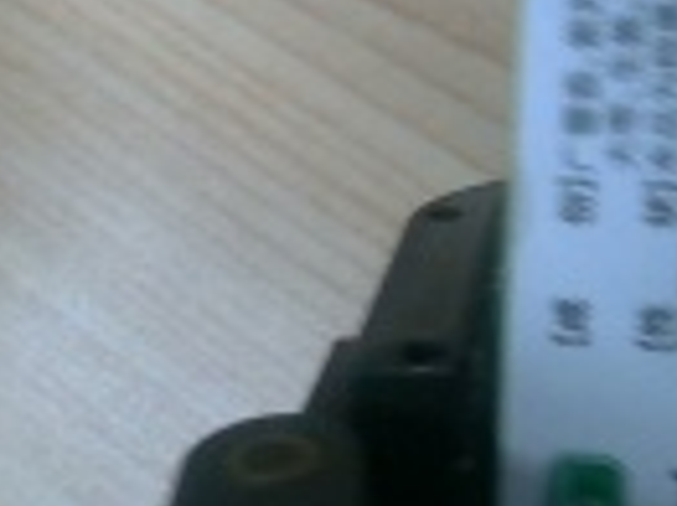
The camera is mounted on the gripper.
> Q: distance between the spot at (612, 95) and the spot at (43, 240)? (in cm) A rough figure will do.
Roughly 12 cm
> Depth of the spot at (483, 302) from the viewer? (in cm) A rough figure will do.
Roughly 9 cm
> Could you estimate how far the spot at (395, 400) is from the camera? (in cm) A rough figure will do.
Roughly 8 cm
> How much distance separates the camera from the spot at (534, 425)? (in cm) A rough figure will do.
Roughly 7 cm
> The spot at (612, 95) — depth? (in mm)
Roughly 71 mm
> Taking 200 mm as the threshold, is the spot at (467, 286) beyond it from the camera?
No
